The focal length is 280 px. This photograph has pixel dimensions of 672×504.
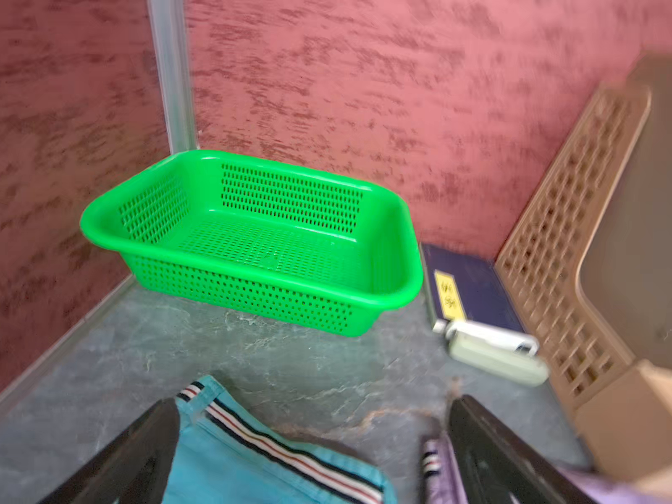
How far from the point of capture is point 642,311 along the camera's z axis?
11.50 inches

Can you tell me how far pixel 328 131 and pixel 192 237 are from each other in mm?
262

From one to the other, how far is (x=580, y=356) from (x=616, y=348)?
36mm

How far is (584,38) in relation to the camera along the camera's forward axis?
1.177 feet

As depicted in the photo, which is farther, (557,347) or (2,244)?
(557,347)

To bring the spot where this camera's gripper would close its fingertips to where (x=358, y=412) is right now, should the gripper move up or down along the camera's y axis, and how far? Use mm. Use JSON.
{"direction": "down", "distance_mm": 97}

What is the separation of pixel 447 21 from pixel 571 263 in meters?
0.313

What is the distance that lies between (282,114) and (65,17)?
258 mm

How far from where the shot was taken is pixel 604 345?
0.973 feet

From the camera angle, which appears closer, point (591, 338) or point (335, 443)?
point (335, 443)

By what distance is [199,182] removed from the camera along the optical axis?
44.9cm

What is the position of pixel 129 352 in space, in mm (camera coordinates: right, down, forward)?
(-209, 94, 269)

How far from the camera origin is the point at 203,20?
385 mm

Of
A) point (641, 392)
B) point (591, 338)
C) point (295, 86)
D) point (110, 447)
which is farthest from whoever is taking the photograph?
point (295, 86)

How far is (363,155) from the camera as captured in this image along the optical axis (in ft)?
1.493

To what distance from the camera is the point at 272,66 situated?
15.95 inches

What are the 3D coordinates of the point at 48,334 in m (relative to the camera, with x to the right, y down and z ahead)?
(-0.338, 0.090, 0.304)

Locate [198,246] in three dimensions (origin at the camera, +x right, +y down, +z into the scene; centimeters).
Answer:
(-20.8, -0.8, 40.9)

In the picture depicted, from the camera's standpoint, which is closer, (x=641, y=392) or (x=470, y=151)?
(x=641, y=392)

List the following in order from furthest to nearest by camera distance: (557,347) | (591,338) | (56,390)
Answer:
(557,347)
(591,338)
(56,390)

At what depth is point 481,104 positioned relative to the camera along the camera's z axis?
402mm

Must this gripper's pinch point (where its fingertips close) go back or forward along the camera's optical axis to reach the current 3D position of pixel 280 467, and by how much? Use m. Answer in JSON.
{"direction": "forward", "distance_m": 0.113}

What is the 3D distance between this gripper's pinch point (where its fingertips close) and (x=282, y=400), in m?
0.199

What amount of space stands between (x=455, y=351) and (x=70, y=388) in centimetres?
39.3

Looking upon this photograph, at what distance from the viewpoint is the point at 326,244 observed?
481 millimetres

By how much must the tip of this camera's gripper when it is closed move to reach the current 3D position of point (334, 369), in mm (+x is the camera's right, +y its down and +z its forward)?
(5, 69, 213)

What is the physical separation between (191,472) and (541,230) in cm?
48.1
